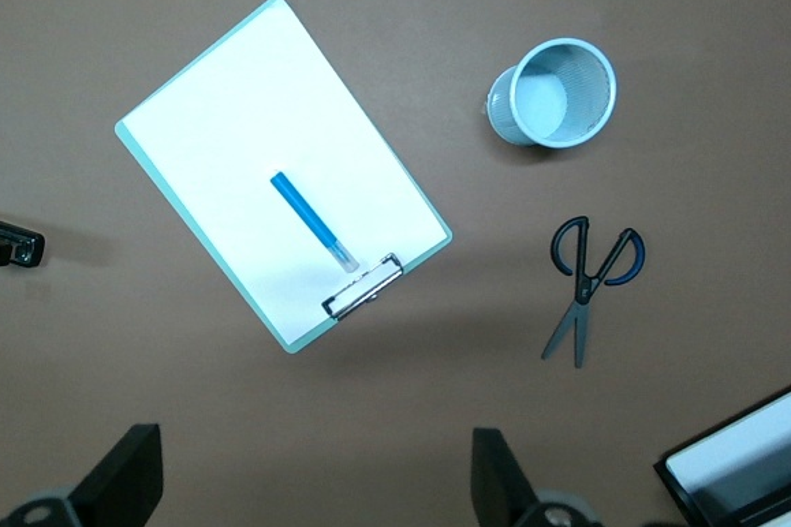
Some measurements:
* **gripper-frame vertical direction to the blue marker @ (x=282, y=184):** up
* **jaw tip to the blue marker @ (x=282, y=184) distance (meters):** 0.41
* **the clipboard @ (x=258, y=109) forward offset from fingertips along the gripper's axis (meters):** 0.40
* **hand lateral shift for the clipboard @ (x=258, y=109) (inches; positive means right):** -3
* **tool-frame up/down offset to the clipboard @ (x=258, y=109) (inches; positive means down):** -6
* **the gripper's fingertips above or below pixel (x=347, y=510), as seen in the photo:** above
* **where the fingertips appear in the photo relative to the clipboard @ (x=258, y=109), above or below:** below
